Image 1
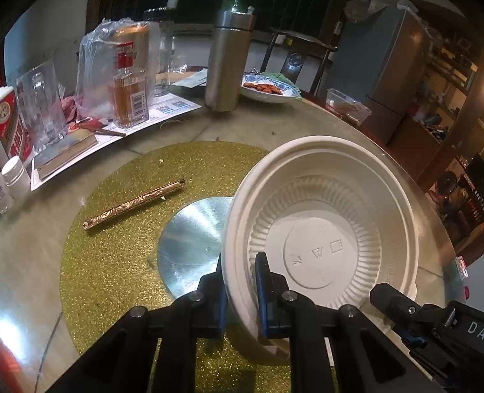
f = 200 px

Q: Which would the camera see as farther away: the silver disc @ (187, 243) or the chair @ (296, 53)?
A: The chair.
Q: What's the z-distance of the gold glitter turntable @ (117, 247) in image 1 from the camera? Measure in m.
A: 0.141 m.
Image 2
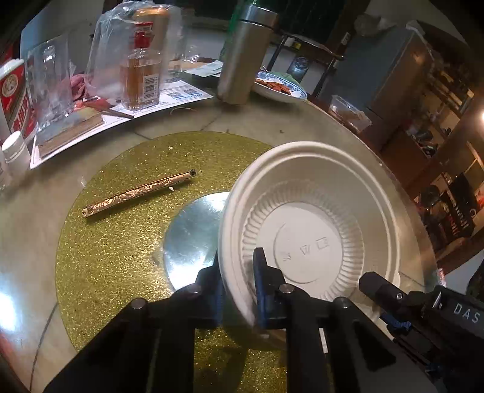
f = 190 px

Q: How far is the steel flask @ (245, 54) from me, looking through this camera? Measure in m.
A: 0.221 m.
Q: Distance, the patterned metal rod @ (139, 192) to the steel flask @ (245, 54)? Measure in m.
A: 0.256 m.
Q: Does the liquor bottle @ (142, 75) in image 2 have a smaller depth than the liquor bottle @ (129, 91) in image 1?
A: Yep.
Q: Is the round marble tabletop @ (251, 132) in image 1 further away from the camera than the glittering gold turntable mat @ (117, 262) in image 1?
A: Yep.
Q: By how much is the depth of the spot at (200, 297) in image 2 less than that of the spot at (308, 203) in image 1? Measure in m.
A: 0.073 m.
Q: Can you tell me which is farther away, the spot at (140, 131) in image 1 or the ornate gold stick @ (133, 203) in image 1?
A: The spot at (140, 131) in image 1.
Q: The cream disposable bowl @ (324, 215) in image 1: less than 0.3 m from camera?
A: Yep.
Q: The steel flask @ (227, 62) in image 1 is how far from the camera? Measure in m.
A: 0.261 m.
